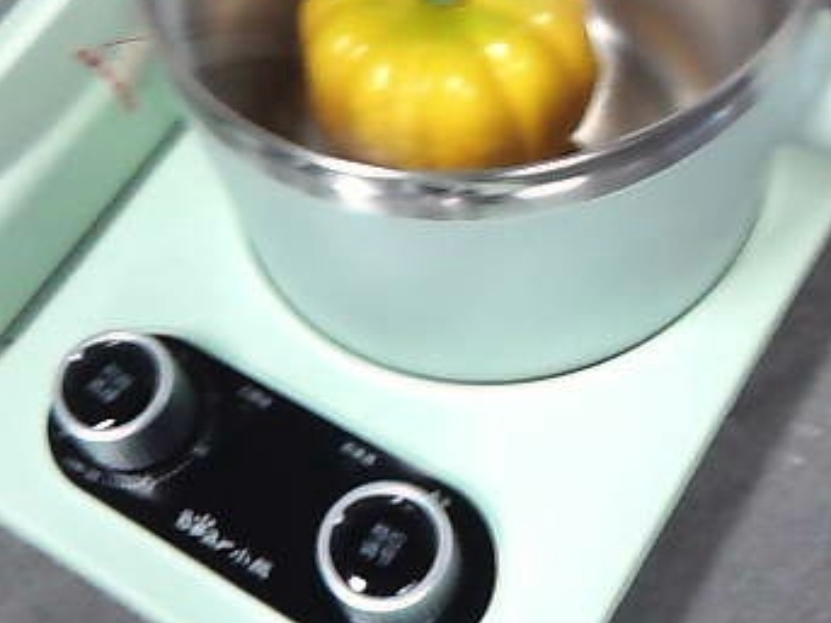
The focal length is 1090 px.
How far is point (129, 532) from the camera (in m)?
0.29
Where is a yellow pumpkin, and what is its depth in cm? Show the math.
Position in the image: (449, 56)
Edges: (301, 41), (587, 41)
Size in the image = 587 − 301 = 286 px
True size ≈ 7.6 cm
Distance = focal length × true size / size in the image = 1090 × 7.6 / 286 = 29.0 cm
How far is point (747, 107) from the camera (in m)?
0.22
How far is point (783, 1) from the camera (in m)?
0.24
